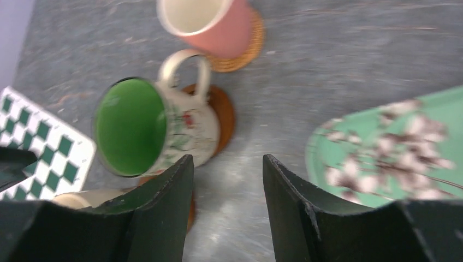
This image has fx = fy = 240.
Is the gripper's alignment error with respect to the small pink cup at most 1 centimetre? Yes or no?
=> No.
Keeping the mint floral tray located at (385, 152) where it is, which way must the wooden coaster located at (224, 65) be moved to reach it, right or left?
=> Right.
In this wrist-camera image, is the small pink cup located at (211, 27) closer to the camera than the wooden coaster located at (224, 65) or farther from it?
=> Closer.
